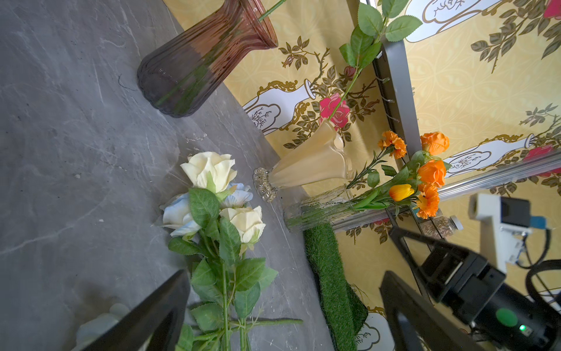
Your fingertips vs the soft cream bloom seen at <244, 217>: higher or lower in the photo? lower
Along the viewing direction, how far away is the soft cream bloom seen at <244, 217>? 11.8 inches
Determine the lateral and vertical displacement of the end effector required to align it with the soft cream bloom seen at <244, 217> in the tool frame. left by 2.3 inches, down by 4.2 inches
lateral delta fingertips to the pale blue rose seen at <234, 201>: left by 3.2 inches
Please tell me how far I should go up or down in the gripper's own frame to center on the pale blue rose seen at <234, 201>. down by 4.2 inches
